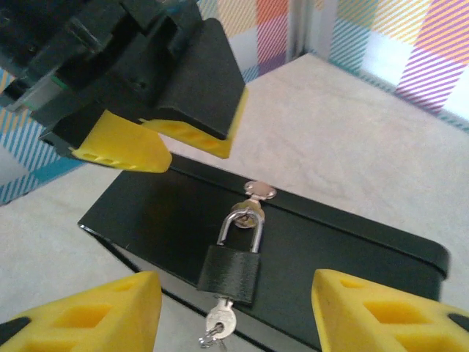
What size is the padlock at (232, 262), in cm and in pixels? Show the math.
True span ≈ 5.7 cm
Opposite edges: (223, 296), (247, 208)
Span in the image = √((247 − 223)² + (296 − 208)²) = 91 px
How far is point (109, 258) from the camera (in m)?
0.38
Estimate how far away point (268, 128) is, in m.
0.51
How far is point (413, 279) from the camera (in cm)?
15.9
